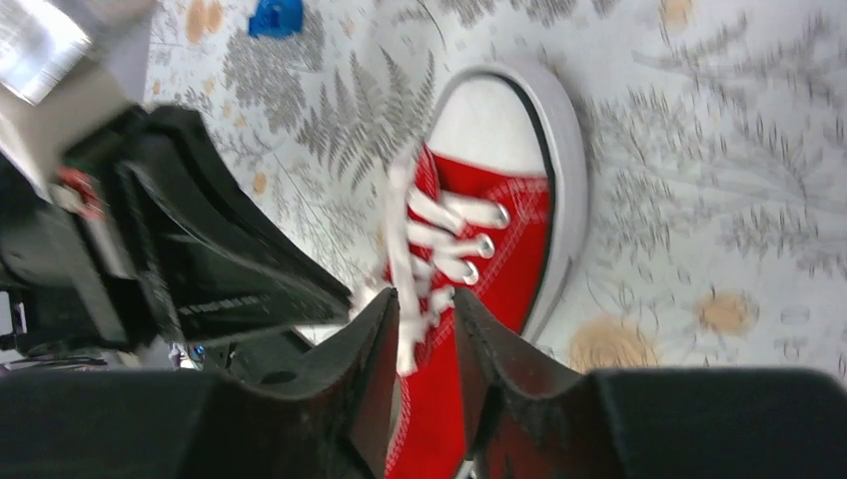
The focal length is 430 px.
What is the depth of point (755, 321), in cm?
17.2
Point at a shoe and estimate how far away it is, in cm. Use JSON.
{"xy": [486, 195], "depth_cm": 20.0}
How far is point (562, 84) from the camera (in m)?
0.216
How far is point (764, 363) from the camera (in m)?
0.171
